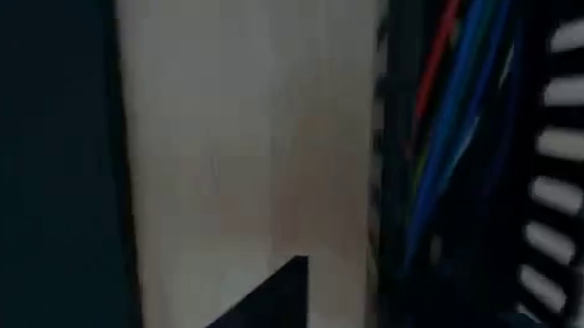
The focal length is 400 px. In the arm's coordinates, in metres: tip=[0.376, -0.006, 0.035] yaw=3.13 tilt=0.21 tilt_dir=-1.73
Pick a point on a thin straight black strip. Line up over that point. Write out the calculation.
Thin straight black strip: at (25, 28)
Going straight down, the gripper lands at: (346, 241)
Error right in the picture ≈ -0.102 m
Error up in the picture ≈ 0.069 m
Picture right, in the arm's axes = (cos(yaw), sin(yaw)) = (cos(3.13), sin(3.13)) = (-1.000, 0.012)
Picture up, in the arm's axes = (-sin(yaw), cos(yaw)) = (-0.012, -1.000)
Move = error right × picture right + error up × picture up = -0.102 × (-1.000, 0.012) + 0.069 × (-0.012, -1.000) = (0.101, -0.070) m
Goal = tip + move = (0.376, -0.006) + (0.101, -0.070) = (0.477, -0.076) m
Length of the move = √(0.101² + (-0.070)²) = 0.123 m
Lined up already (within 0.02 m)? 0.123 ≥ 0.02, so no
